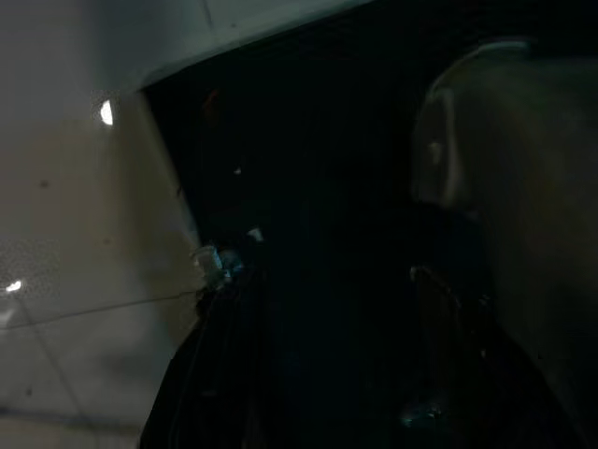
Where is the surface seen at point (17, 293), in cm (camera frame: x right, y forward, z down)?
(-60.1, 79.4, 14.7)

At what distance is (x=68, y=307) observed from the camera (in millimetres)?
804

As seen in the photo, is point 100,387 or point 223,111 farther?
point 100,387

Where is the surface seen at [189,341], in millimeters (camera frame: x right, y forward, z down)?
(-24, 79, 25)

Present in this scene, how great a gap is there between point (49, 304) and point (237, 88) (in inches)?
24.53

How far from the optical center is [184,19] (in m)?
0.558

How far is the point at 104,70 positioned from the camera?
596mm

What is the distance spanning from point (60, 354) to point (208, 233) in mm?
502

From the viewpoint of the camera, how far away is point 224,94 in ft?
1.914

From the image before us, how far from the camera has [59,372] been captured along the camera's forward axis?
2.838ft

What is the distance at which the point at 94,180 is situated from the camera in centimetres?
66.9

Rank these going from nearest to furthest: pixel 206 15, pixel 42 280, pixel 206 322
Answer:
pixel 206 322
pixel 206 15
pixel 42 280

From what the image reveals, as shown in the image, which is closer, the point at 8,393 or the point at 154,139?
the point at 154,139

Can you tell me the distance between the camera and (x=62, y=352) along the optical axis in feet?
2.776

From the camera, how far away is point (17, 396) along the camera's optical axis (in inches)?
35.07

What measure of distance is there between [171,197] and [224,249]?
0.128 meters

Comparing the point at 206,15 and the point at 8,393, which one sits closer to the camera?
the point at 206,15

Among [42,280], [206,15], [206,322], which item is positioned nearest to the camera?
[206,322]

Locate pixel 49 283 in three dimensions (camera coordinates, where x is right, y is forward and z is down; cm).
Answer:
(-52.9, 78.7, 12.7)

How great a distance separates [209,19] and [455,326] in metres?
0.595

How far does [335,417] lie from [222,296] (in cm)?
83.6

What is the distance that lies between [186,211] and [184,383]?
2.033 feet

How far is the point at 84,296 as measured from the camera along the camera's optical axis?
0.791 m
